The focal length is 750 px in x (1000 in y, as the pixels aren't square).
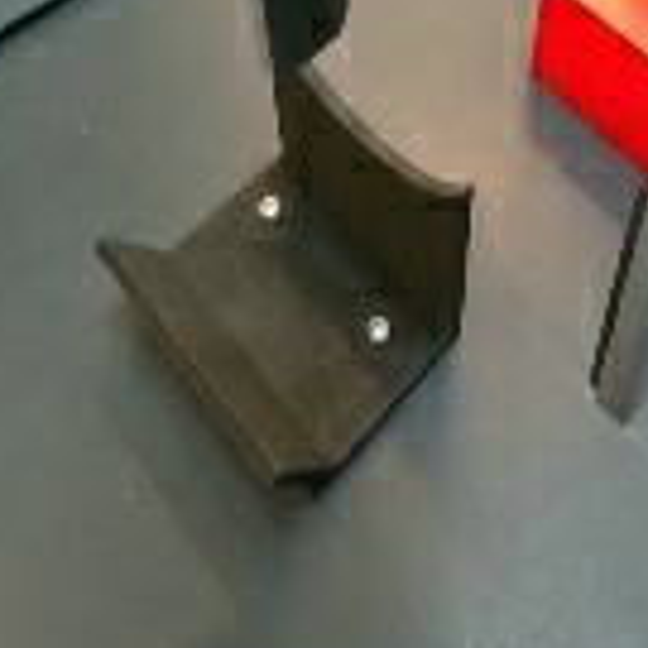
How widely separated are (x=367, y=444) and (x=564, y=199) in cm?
14.4

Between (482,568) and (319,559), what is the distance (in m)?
0.065

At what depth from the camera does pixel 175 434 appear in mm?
333

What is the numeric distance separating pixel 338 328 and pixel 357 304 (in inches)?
0.51

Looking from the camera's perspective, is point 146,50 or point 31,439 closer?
point 31,439

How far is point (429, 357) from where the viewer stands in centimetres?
33.0

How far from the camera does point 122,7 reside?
46.5cm

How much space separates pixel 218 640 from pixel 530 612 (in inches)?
4.73

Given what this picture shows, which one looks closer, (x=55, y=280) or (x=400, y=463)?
(x=400, y=463)

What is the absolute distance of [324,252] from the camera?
36.0 cm

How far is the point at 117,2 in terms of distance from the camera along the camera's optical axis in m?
0.467

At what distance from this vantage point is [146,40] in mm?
450

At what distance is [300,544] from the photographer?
0.305 metres

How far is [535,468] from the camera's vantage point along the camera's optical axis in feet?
1.013

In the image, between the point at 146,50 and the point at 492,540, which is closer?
the point at 492,540

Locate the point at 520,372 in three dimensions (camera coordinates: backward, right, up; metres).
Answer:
(-0.330, 0.089, -0.016)

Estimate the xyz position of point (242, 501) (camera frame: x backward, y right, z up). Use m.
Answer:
(-0.316, -0.033, -0.055)

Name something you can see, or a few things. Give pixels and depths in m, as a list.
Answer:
- dark fixture (295, 290): 0.351 m
